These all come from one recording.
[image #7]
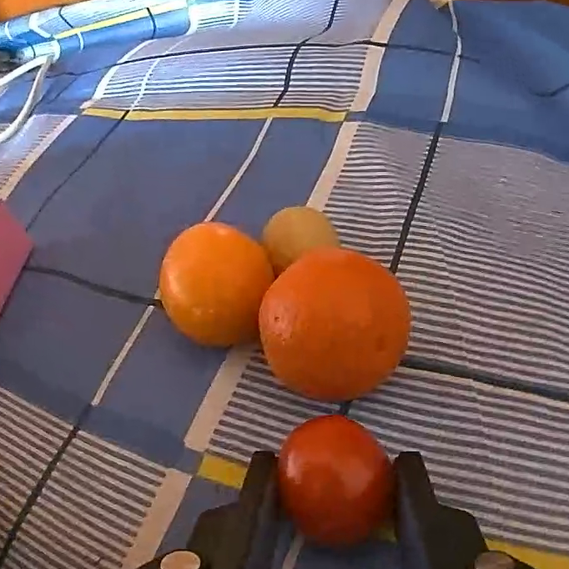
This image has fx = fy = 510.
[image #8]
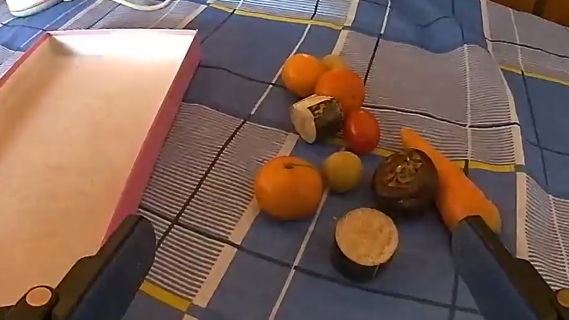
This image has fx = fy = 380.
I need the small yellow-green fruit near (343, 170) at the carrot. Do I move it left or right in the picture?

right

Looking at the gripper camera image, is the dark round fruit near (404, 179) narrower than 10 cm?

yes

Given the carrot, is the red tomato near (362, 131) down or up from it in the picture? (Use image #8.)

up

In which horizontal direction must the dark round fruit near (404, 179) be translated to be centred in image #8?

left

